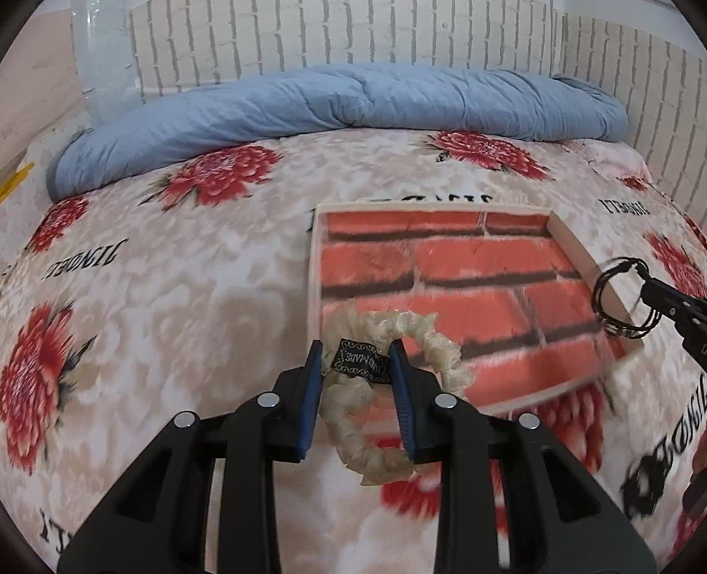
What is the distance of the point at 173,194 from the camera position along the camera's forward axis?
1.374ft

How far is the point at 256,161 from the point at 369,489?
1.789 ft

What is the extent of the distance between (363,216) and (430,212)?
0.081 m

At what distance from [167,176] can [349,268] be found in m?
0.513

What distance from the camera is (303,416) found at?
73 mm

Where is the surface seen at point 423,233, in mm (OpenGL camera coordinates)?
(82, 62, -317)

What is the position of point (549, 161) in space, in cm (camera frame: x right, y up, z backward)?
(49.9, 31.6, -52.9)

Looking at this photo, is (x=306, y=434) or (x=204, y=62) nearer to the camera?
(x=306, y=434)

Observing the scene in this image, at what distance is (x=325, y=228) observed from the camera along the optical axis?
31.9 centimetres

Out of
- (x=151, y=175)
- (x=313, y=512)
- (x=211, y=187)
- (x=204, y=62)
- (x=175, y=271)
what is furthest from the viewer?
(x=204, y=62)

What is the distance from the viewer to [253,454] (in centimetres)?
5.3

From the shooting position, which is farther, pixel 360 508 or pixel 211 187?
pixel 211 187

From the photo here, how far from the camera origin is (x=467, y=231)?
1.060 ft

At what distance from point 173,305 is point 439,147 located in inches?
21.76

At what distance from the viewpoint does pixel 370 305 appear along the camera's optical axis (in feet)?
0.815

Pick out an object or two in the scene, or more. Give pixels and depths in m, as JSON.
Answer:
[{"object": "cream scrunchie", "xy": [445, 352], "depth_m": 0.101}, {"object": "brick-lined tray", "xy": [578, 246], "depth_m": 0.271}]

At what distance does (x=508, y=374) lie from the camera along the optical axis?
0.198 metres

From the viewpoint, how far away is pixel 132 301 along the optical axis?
0.251m
